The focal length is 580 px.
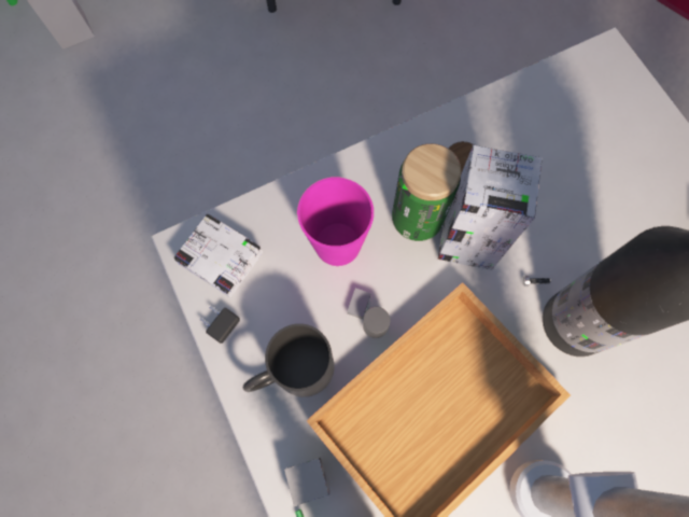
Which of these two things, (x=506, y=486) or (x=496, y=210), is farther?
(x=506, y=486)

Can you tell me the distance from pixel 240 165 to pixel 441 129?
0.901 metres

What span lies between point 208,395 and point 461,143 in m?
0.979

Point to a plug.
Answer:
(221, 324)

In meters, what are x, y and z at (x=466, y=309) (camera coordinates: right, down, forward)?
(0.157, 0.066, 0.746)

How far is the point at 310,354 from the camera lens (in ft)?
2.393

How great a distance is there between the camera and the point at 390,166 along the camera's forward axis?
811mm

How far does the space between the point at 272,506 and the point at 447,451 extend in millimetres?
215

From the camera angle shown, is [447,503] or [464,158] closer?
[447,503]

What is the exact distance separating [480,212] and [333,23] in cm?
134.4

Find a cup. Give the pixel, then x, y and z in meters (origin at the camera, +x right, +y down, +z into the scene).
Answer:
[336, 219], at (-0.011, -0.052, 0.771)

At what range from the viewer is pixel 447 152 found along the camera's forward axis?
0.651 metres

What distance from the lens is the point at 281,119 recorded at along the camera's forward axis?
1.659 m

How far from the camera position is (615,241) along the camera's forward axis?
775mm

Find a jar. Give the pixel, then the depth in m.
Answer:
[425,191], 0.637 m

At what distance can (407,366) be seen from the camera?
72.5 centimetres

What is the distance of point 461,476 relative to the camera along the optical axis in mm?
686

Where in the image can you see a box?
(490, 207)

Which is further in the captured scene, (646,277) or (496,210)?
(496,210)

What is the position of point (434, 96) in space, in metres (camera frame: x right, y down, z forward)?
(0.259, -0.467, 1.677)

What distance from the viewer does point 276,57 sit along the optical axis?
1.721 m
